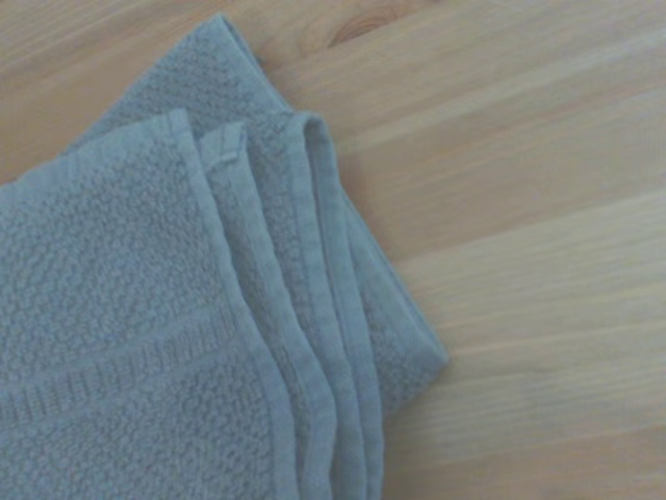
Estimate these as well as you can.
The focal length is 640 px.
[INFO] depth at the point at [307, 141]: 0.230 meters
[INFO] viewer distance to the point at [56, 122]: 0.310 meters
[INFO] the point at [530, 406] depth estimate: 0.204 meters
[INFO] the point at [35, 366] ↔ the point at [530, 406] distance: 0.176 meters
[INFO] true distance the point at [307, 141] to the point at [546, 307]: 0.100 meters
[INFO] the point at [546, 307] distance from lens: 0.208 meters
